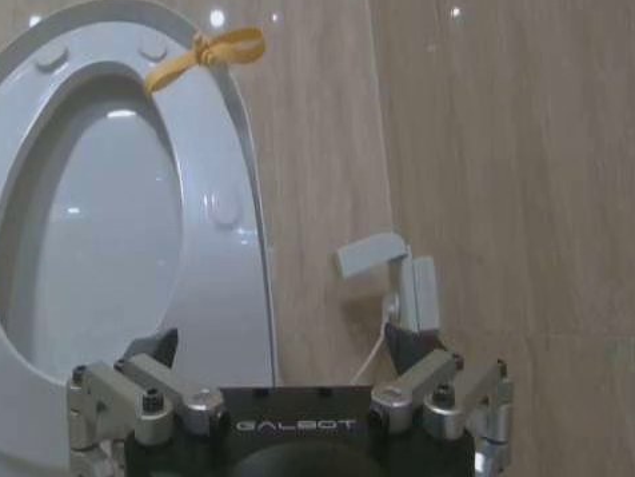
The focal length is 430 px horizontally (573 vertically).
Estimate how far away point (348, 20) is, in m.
0.892
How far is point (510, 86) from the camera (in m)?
0.470
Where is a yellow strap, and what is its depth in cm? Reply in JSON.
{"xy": [238, 47], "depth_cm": 53.6}
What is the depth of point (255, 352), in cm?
41.2
